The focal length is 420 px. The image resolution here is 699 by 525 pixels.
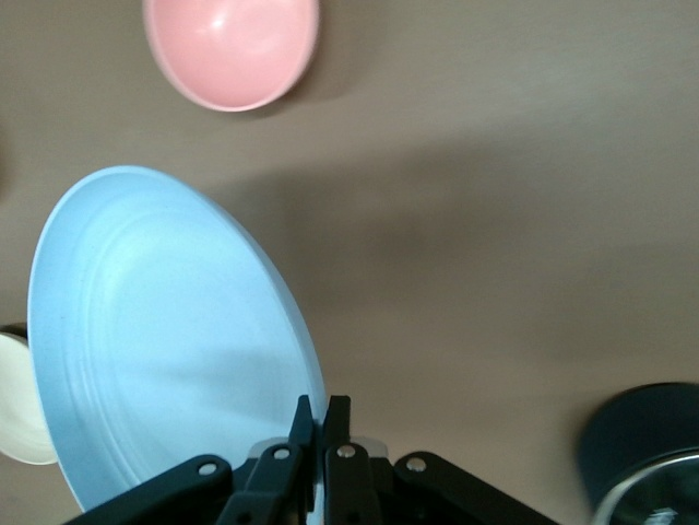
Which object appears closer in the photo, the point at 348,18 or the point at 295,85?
the point at 348,18

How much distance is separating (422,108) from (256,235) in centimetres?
19.6

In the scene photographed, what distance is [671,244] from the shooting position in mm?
324

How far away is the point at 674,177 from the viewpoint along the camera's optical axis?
0.311 meters

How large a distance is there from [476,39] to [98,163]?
1.278 ft

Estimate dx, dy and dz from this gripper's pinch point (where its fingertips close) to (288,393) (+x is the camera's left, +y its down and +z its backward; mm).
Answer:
(17, -3, -23)

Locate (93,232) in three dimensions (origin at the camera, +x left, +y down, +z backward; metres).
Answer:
(0.124, -0.015, -0.200)

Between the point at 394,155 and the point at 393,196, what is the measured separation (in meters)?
0.034

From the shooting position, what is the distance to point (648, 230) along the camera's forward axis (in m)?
0.325

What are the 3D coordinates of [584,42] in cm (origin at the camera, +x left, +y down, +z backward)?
(-16.7, -16.0, -30.1)

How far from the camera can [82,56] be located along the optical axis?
412 millimetres

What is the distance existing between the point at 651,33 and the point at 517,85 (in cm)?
9.0

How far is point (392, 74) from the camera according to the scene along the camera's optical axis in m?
0.342

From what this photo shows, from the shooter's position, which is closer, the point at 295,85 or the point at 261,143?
the point at 295,85

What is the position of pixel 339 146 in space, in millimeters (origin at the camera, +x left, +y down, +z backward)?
(12, -104, -371)

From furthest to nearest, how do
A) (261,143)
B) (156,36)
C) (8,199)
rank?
(8,199) > (261,143) > (156,36)

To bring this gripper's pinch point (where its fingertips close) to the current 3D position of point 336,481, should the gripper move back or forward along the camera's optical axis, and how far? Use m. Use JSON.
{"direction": "back", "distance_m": 0.063}

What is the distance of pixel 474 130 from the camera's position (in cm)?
33.8

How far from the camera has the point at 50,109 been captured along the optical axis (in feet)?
1.446

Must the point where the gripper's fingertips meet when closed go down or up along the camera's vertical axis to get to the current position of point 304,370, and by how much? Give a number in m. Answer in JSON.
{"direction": "up", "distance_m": 0.023}

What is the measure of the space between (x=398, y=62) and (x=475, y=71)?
61mm

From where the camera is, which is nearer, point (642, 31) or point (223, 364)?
point (223, 364)

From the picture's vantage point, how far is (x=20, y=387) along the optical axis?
0.533 metres

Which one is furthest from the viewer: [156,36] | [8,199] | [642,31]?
[8,199]

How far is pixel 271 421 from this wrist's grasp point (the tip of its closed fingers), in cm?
4.2

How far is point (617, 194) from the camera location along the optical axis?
1.062 ft

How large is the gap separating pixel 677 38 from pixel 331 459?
1.157ft
